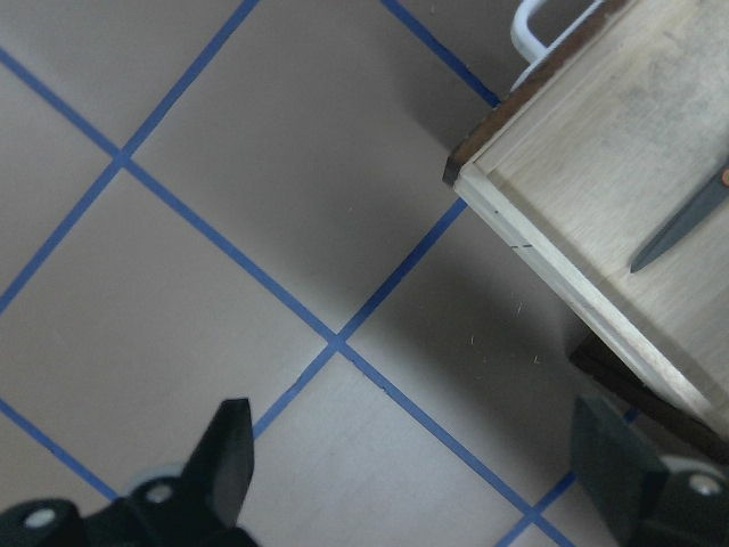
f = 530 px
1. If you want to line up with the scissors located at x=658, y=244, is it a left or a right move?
Right.
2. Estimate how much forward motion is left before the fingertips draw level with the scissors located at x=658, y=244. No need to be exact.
About 7 in.
